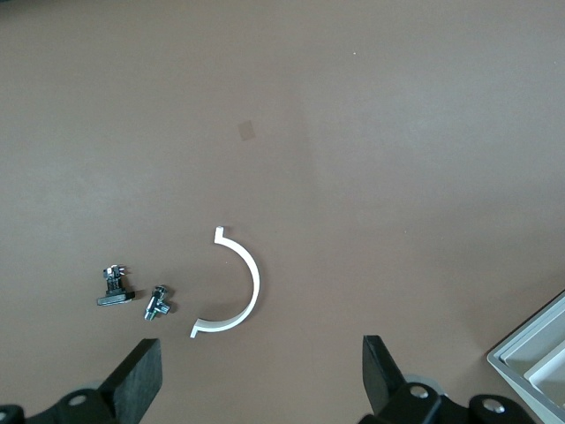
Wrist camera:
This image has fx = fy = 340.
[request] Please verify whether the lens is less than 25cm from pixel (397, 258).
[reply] nope
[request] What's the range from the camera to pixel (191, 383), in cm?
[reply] 60.4cm
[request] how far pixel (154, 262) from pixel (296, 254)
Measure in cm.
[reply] 24.4cm
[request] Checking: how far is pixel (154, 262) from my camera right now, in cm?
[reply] 58.8cm
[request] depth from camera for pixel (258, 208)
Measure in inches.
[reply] 22.7in
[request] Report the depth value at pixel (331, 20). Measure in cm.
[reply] 54.8cm
